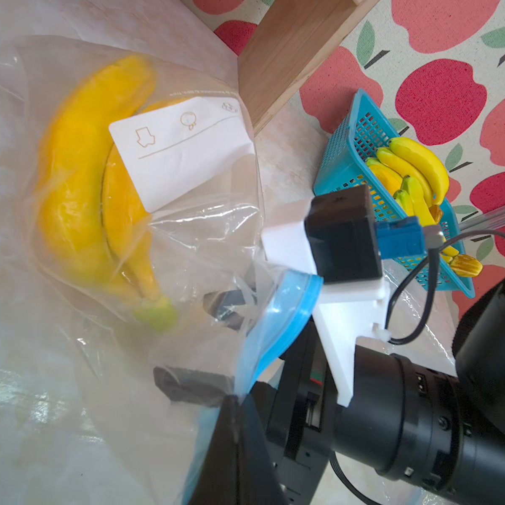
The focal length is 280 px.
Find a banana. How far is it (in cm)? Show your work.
Position in the image: (405, 146)
Endpoints: (403, 137), (444, 197)
Apparent span = √((444 - 403)² + (197 - 137)²) = 73 px
True span ≈ 14.2 cm
Depth = focal length · true span / apparent span = 280 · 14.2 / 73 = 54.5 cm
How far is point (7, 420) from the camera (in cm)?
16.9
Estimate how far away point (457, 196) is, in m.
0.746
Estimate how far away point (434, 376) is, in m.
0.158
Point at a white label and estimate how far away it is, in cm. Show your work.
Position in the image: (180, 142)
Endpoints: (127, 169), (242, 116)
Apparent span = √((242 - 127)² + (169 - 116)²) = 127 px
True span ≈ 7.3 cm
Depth = focal length · true span / apparent span = 280 · 7.3 / 127 = 16.1 cm
